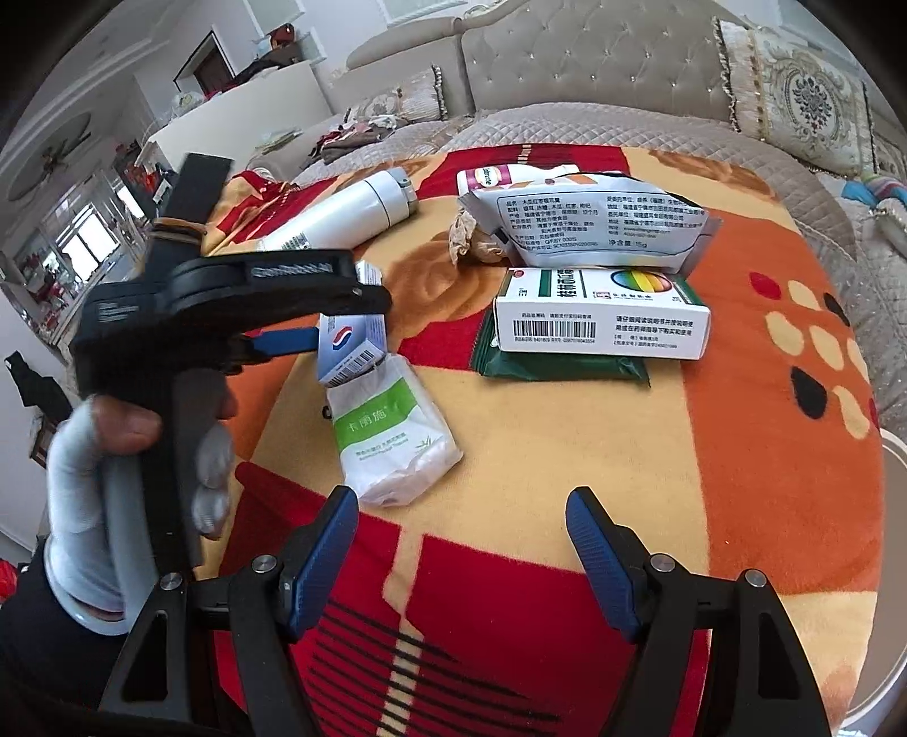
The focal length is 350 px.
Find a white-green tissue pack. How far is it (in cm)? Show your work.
Position in the image: (391, 435)
Edge pixels: (340, 461), (436, 407)
Size in the image = √((436 − 340)² + (461 − 407)²) = 110 px
Physical size ≈ 5.2 cm
Depth = focal length × physical size / size in the image = 350 × 5.2 / 110 = 16.5 cm
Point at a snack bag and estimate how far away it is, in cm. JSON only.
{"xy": [596, 221], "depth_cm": 14.4}
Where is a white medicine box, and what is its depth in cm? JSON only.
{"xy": [601, 317], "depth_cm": 14.1}
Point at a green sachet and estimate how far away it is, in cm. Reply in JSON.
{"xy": [560, 362], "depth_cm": 16.7}
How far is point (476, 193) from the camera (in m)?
0.150
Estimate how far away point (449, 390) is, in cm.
19.1
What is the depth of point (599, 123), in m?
0.712
